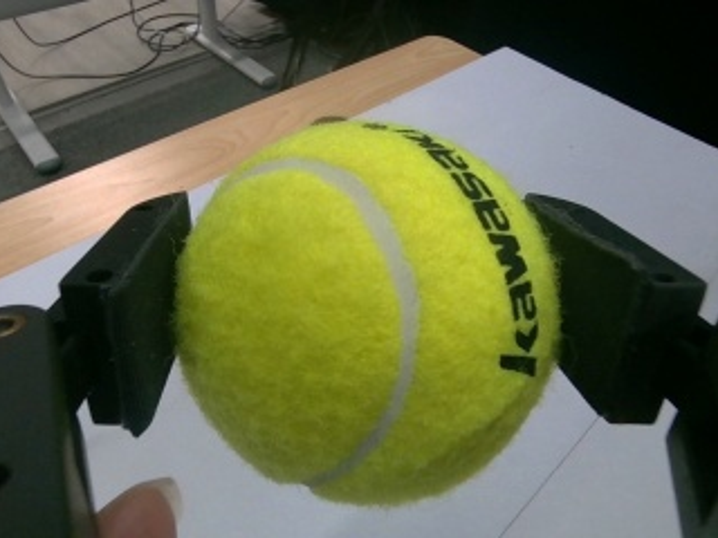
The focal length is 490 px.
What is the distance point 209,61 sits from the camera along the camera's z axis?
5.966 feet

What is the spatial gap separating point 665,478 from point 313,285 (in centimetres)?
27.3

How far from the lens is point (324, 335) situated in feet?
0.244

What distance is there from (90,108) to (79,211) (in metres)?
1.421

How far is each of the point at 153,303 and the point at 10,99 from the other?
1.792m

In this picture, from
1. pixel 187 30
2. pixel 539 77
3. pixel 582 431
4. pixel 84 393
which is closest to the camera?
pixel 84 393

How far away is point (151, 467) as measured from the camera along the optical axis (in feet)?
0.748

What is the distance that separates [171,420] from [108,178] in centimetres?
24.4

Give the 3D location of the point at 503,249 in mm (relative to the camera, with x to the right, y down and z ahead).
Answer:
(23, -3, 81)

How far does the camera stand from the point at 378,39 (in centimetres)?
149.8

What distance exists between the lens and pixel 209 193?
14.38 inches

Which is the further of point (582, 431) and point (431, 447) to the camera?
point (582, 431)

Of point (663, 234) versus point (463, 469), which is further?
point (663, 234)

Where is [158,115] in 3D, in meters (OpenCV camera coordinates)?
(-0.662, -0.507, 1.547)

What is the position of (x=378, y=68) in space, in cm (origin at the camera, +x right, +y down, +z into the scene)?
(2.1, -23.2, 56.2)

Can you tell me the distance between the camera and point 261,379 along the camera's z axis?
7.9cm

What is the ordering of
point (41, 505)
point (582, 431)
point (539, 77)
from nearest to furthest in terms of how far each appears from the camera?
point (41, 505), point (582, 431), point (539, 77)

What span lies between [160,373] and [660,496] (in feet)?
0.891

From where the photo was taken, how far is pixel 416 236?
0.249 ft

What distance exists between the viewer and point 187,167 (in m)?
0.416

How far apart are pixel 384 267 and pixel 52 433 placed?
48 mm

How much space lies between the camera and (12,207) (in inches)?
14.14

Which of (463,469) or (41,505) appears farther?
(463,469)
